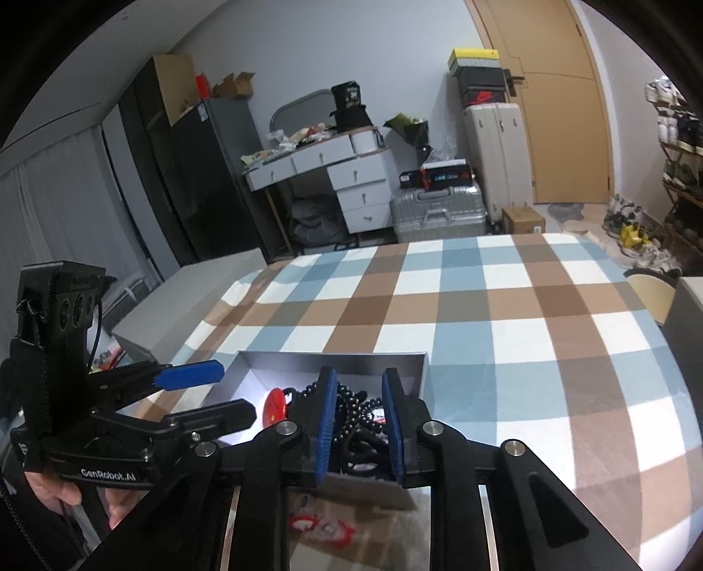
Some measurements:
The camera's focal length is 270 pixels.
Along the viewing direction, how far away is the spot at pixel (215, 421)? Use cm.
Roughly 11.6 centimeters
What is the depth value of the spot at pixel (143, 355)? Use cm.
Roughly 40.7 centimeters
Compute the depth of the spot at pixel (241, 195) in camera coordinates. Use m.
Roughly 1.694 meters
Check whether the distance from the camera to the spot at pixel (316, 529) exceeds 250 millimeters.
No
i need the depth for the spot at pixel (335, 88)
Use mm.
Roughly 1187 millimeters
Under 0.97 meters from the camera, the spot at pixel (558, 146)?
No
